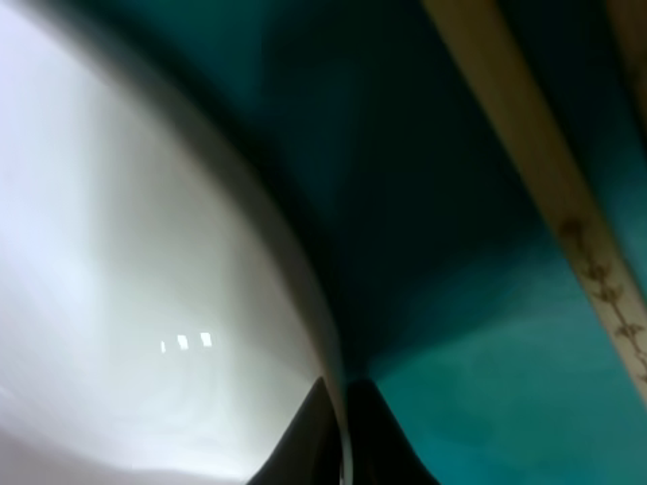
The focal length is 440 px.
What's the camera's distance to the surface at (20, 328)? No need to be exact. About 124 mm
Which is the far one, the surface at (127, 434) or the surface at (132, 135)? The surface at (127, 434)
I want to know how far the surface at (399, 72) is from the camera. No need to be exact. About 62 mm
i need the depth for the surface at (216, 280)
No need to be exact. About 93 mm
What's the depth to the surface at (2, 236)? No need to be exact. About 107 mm
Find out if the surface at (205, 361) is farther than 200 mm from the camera No
